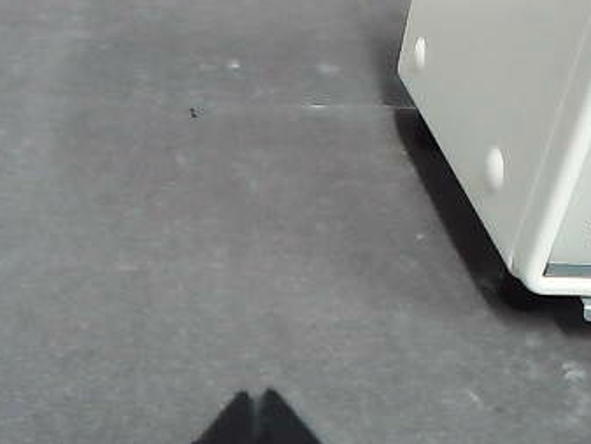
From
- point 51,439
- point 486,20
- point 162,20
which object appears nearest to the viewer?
point 51,439

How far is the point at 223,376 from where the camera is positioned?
0.295m

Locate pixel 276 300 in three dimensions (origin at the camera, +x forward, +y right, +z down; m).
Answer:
(0.336, -0.008, 0.033)

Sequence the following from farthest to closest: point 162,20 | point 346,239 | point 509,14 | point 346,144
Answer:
point 162,20
point 346,144
point 346,239
point 509,14

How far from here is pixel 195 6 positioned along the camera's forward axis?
638mm

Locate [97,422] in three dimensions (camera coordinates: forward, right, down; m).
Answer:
(0.270, -0.068, 0.068)

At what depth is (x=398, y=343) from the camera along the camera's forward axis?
12.70 inches

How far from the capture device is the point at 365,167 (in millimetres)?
443

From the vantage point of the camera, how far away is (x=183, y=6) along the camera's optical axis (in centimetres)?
63.4

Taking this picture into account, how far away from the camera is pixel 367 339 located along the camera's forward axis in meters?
0.322

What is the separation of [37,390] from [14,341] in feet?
0.092

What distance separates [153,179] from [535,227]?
0.632 ft

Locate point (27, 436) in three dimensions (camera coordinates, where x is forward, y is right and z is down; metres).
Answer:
(0.261, -0.089, 0.071)

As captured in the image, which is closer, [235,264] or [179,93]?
[235,264]

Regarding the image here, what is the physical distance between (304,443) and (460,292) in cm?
26.5

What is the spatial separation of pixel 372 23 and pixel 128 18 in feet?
0.640

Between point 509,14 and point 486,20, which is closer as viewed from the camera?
point 509,14

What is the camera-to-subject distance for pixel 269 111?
19.31 inches

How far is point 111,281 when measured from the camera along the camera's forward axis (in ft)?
1.092

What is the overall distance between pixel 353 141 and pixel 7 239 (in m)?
0.208

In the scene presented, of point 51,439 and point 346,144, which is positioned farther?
point 346,144

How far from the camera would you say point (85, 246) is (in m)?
0.352

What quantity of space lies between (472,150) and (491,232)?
0.144 feet
